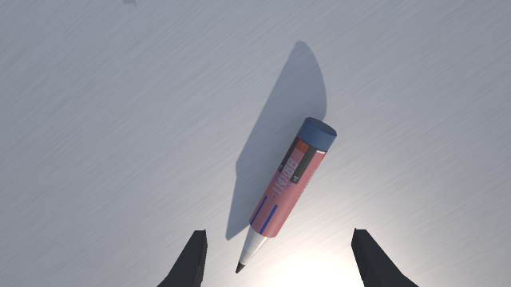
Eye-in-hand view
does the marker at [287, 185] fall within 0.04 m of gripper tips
Yep
